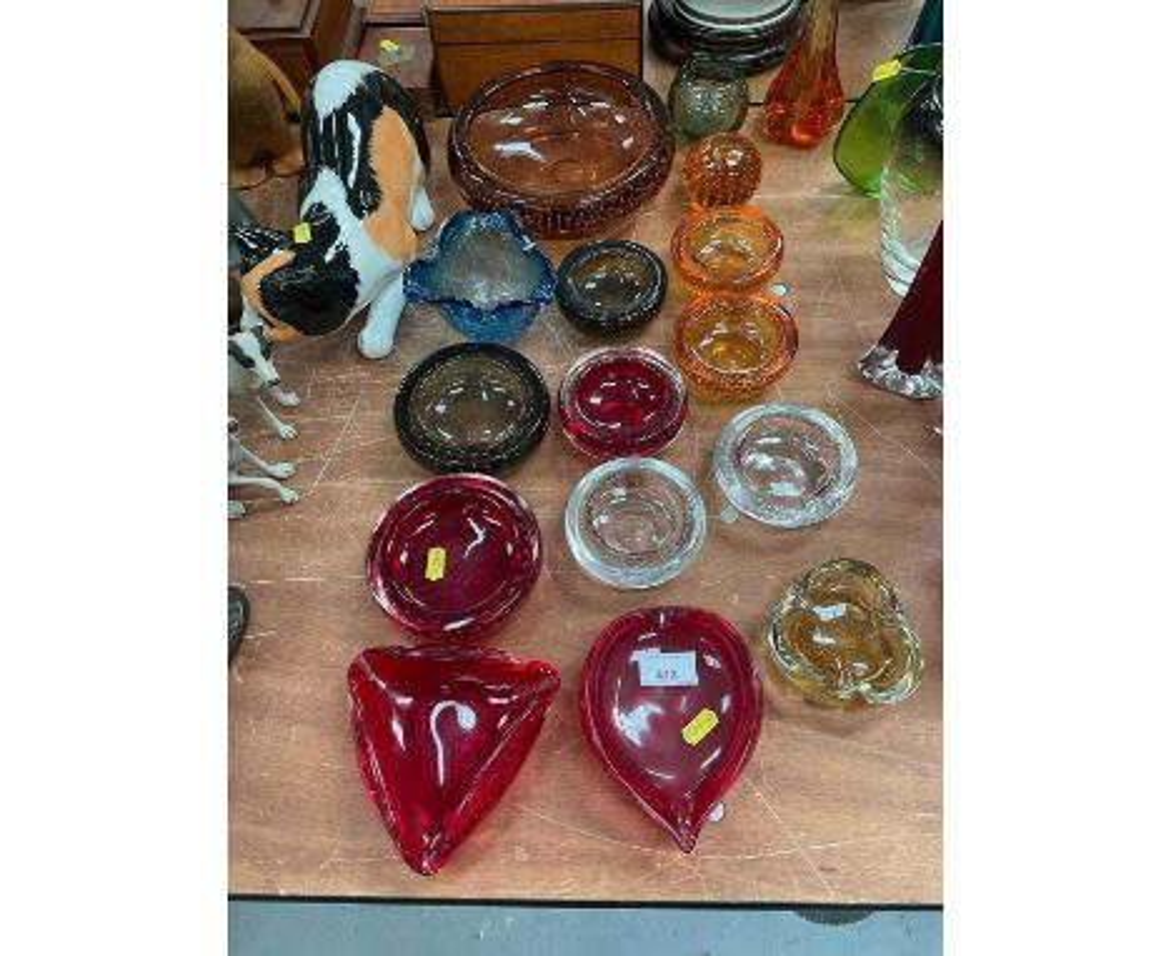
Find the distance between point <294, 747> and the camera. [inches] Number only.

45.1

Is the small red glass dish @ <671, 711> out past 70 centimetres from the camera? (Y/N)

Y.

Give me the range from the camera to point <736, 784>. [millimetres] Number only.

1122

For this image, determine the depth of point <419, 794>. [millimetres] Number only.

1094

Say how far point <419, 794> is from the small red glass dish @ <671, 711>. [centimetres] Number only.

19.8

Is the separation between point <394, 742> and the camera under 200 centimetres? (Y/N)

Y.

